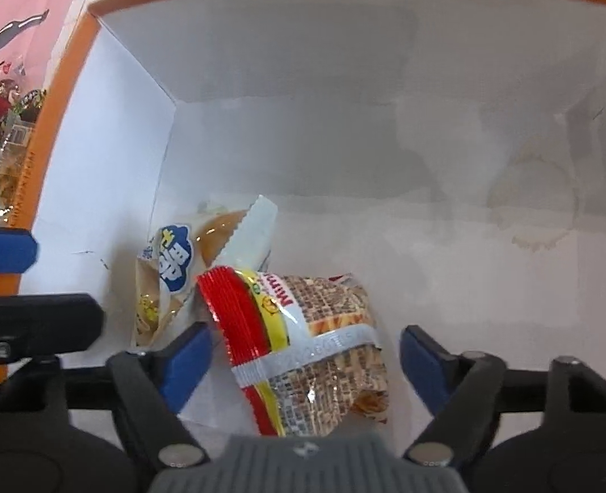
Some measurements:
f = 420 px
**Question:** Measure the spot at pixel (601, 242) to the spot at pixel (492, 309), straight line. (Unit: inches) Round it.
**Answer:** 3 inches

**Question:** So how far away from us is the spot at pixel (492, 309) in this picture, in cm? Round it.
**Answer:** 21 centimetres

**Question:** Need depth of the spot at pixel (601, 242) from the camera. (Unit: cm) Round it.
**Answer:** 20 centimetres

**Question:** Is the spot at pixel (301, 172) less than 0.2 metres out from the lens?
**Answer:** No

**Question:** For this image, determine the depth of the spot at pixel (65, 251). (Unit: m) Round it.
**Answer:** 0.19 metres

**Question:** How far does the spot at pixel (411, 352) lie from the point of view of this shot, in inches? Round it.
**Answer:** 5 inches

